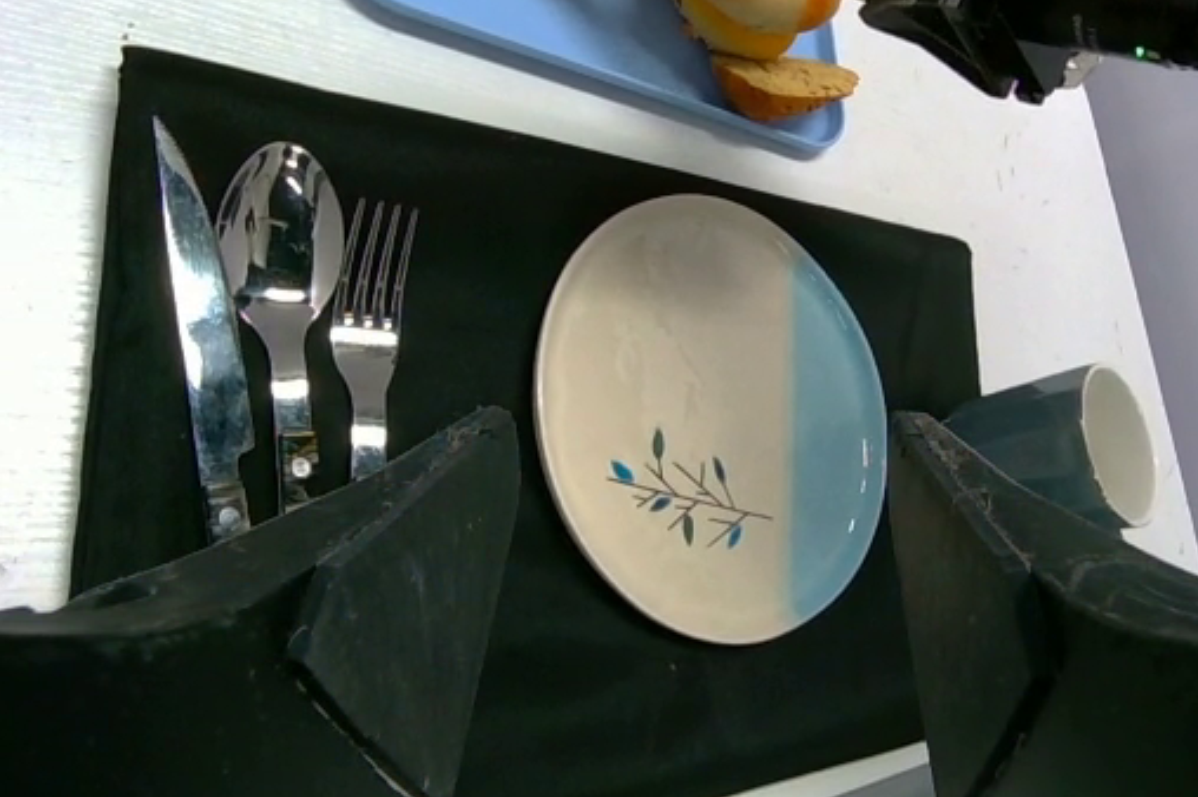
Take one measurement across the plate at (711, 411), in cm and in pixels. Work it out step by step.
Actual size: about 20.6 cm
Opposite edges: (711, 199), (711, 640)
Size in the image = 640 - 199 = 441 px
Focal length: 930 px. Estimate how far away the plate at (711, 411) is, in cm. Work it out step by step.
Depth = focal length * actual size / size in the image = 930 * 20.6 / 441 = 43.4 cm
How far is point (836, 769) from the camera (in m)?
0.44
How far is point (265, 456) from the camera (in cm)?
30.0
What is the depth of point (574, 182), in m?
0.42
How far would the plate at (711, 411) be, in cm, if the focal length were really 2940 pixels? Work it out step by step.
Depth = focal length * actual size / size in the image = 2940 * 20.6 / 441 = 137.3 cm
